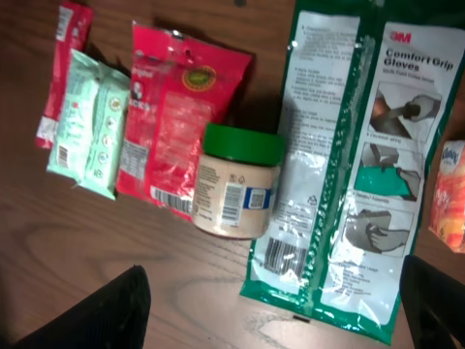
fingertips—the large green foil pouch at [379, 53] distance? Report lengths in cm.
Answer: 21.1
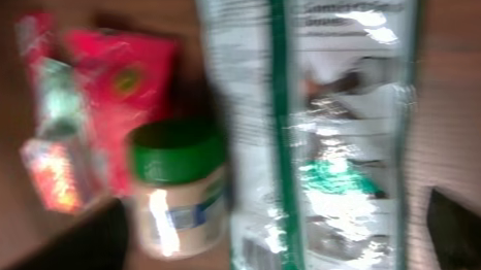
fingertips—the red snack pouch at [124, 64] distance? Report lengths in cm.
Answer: 21.3
